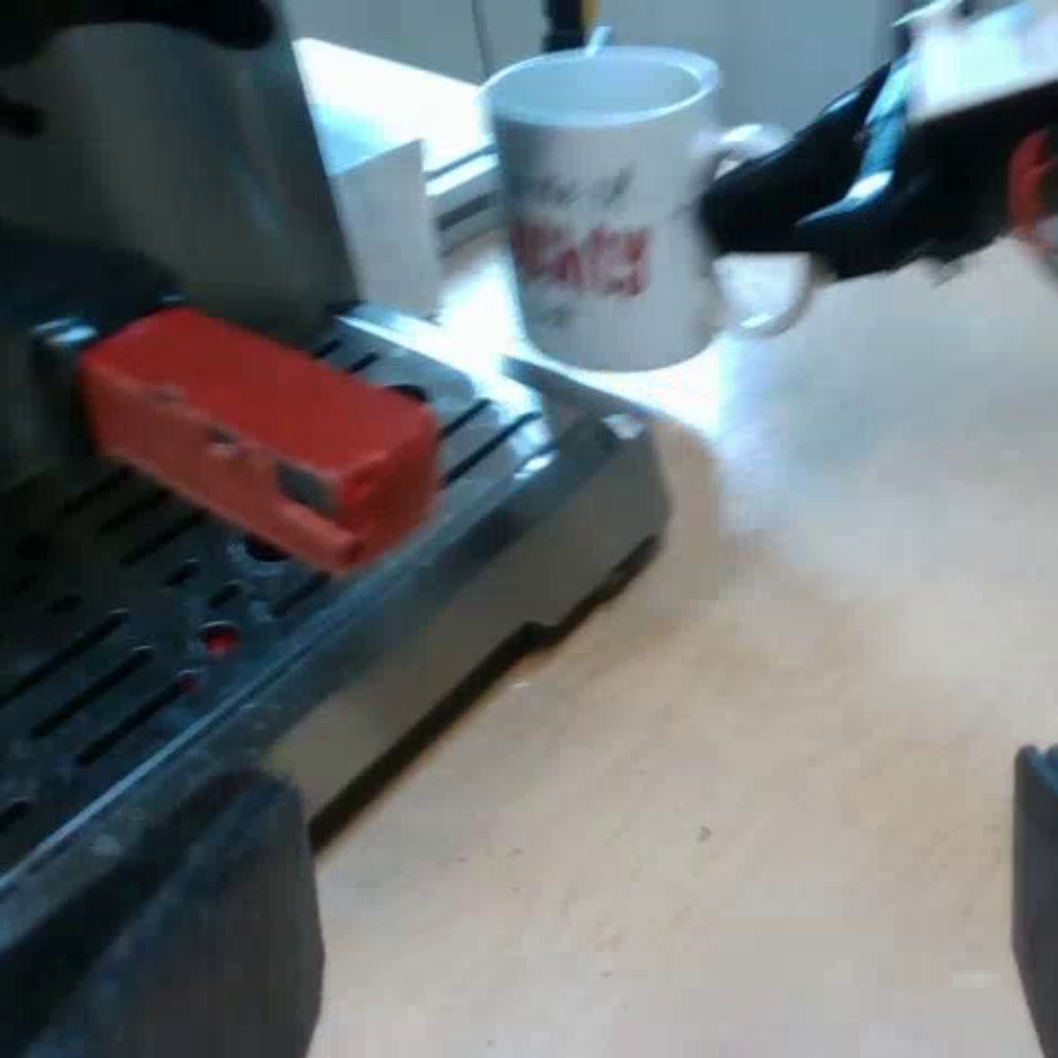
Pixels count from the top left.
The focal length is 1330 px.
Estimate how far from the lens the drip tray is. 33.3 cm.
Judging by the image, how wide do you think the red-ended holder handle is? 2.4 cm.
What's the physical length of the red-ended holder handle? 4.9 cm.
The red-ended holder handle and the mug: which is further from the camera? The mug.
